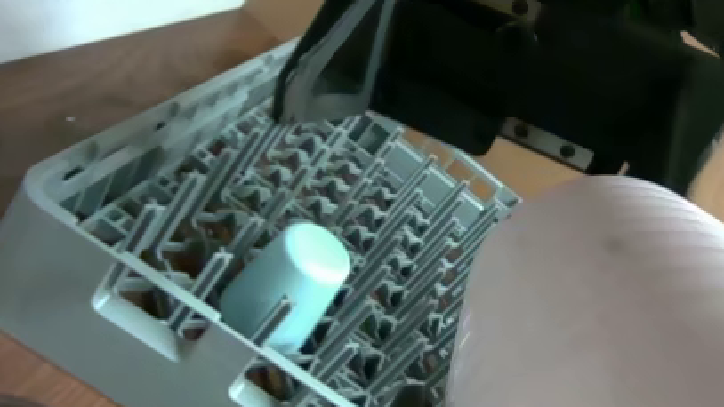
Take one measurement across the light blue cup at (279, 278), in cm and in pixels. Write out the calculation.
Real size ≈ 6.4 cm
Endpoints: (253, 261), (327, 310)
Size in the image = sqrt((327 - 253)^2 + (310 - 261)^2) = 89 px
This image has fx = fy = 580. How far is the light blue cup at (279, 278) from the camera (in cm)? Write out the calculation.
Distance from the camera = focal length * real size / size in the image = 580 * 6.4 / 89 = 41.7 cm
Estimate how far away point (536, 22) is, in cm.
20.0
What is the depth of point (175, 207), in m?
0.475
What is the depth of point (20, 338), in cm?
34.8
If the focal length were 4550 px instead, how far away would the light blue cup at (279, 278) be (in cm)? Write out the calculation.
Distance from the camera = focal length * real size / size in the image = 4550 * 6.4 / 89 = 327.2 cm
